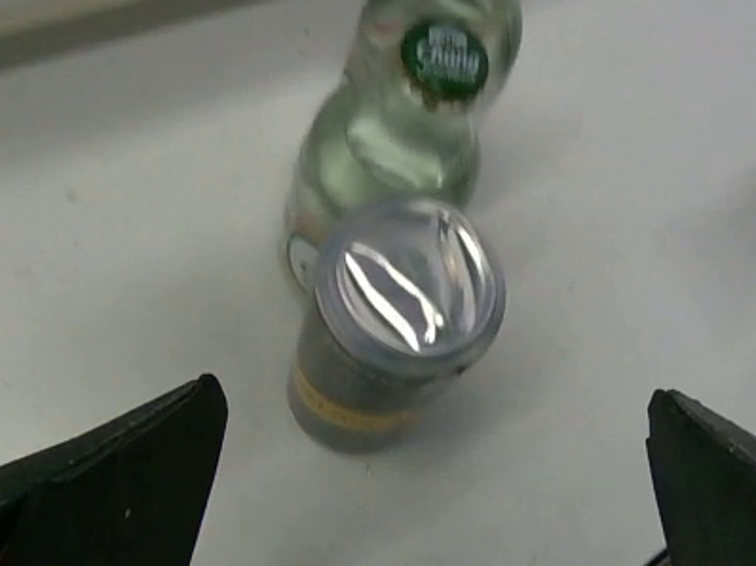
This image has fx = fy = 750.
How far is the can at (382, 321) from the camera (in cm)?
21.2
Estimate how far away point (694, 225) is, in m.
0.447
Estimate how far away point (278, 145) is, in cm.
37.4
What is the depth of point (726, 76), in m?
0.498
